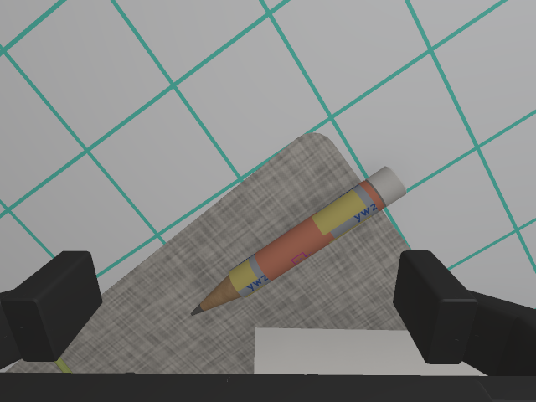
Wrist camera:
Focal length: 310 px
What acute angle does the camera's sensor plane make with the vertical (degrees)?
About 74°.
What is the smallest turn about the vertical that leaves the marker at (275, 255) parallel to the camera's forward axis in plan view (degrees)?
About 59°.
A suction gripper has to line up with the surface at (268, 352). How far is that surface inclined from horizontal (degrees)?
About 90°.
